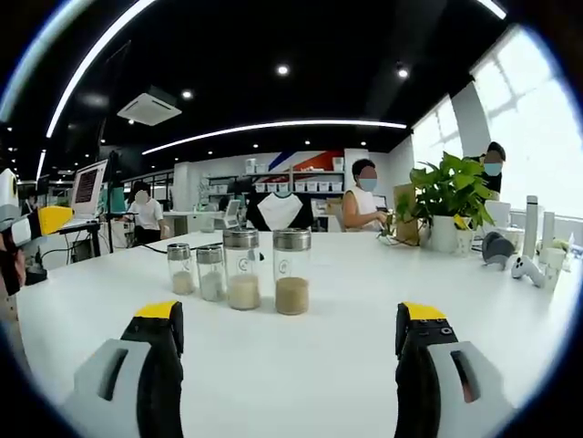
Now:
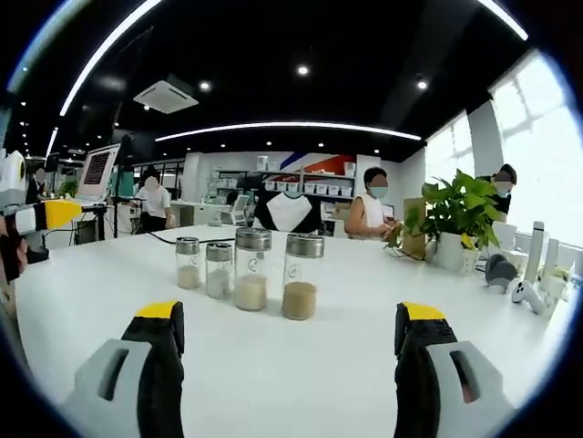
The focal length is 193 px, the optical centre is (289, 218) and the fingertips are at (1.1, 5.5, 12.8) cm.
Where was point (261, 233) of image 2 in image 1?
[248, 231]
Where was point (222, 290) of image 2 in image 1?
[216, 292]
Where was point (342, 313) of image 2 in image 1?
[337, 306]
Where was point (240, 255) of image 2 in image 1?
[229, 255]
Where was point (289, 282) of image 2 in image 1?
[280, 278]
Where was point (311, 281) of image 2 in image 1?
[302, 275]
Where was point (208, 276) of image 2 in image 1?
[201, 279]
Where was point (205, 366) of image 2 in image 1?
[203, 366]
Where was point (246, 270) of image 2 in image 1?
[237, 270]
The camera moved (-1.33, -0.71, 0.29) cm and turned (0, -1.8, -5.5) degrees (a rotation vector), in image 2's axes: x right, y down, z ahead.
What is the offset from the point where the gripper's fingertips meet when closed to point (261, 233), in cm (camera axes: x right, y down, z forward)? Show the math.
Match in image 1: (248, 231)
Lens distortion: small
Without the rotation = (248, 231) rotated by (0, 1.8, 5.5) degrees = (253, 227)
Parallax in x = 253 - 261 = -8 px, too small to triangulate
Depth by eye ≈ 25.9 cm
Right of the camera = (x - centre x) × depth / focal length = (261 - 289) × 25.9 / 193 = -3.8 cm
Down from the camera = (y - centre y) × depth / focal length = (233 - 218) × 25.9 / 193 = 2.0 cm
Offset = (right, down, depth) - fingertips = (-3.8, 2.0, 25.9) - (1.1, 5.5, 12.8) = (-4.9, -3.5, 13.1) cm
Would closing now pinch that exact spot? no
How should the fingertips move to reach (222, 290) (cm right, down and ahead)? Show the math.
Match in image 1: (216, 292)
Lens distortion: small
Without the rotation = (216, 292) rotated by (0, 1.8, 5.5) degrees = (216, 284)
Parallax in x = 216 - 222 = -6 px, too small to triangulate
Depth by eye ≈ 28.4 cm
Right of the camera ≈ -10.9 cm
Down from the camera ≈ 11.7 cm
Offset = (right, down, depth) - fingertips = (-10.9, 11.7, 28.4) - (1.1, 5.5, 12.8) = (-12.0, 6.2, 15.6) cm
Would closing now pinch that exact spot? no
